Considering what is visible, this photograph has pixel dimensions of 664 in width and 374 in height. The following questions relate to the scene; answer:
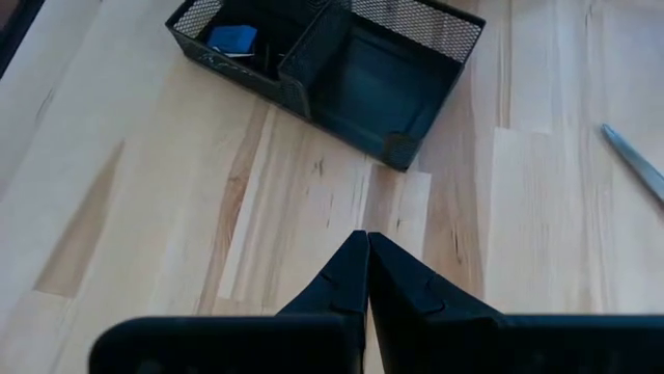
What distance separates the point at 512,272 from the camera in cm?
22.6

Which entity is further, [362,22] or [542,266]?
[362,22]

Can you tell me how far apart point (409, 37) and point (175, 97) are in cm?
19.6

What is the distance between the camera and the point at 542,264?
0.745 feet

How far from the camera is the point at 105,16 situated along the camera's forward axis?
293mm

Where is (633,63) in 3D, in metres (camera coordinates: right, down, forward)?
(0.240, -0.101, 0.272)

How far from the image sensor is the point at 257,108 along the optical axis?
10.41 inches

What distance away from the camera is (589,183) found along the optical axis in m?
0.24

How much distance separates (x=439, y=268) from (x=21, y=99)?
0.35 m

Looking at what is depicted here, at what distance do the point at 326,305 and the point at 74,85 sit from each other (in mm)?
320

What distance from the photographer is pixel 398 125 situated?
0.26 m

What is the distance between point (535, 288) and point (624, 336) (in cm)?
21.9

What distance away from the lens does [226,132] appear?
25.9 cm

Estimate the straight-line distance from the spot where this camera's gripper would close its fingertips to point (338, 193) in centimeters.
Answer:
13.6

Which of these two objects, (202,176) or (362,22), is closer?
(202,176)

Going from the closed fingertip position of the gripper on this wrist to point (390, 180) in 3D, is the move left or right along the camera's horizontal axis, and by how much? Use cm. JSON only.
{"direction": "right", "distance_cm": 2.7}

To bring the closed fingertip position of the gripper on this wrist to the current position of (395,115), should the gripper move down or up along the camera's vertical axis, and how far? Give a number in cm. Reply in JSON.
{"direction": "up", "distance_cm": 7.4}

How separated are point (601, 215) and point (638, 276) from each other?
0.04 metres

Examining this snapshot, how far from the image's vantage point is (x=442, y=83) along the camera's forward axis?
0.27 meters

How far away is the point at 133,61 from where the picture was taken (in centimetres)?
27.9

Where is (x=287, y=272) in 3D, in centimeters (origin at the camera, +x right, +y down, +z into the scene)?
(-3.4, 5.7, 22.8)

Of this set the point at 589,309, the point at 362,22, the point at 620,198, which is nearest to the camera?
the point at 589,309

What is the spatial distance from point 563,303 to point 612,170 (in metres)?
0.11

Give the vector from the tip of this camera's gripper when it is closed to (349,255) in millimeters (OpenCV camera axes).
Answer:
(-8, -1, -23)

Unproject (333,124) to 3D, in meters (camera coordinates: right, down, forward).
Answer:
(-0.004, -0.048, 0.256)

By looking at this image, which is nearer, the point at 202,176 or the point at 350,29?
the point at 202,176

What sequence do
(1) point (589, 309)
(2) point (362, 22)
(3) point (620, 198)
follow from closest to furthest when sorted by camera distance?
(1) point (589, 309) → (3) point (620, 198) → (2) point (362, 22)
